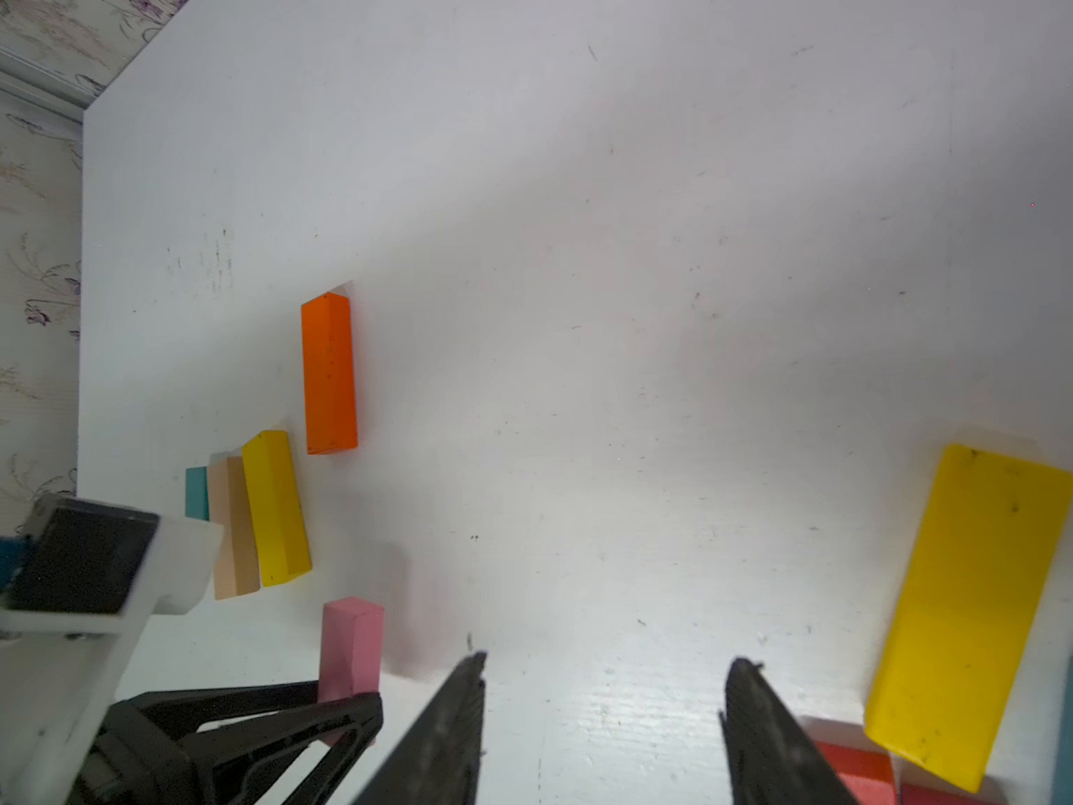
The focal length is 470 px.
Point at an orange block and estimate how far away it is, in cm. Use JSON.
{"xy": [328, 356], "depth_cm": 27.5}
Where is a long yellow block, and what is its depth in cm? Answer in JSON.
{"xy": [998, 501], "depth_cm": 13.7}
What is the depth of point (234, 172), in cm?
35.9
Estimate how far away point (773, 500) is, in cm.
17.6
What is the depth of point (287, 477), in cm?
30.0
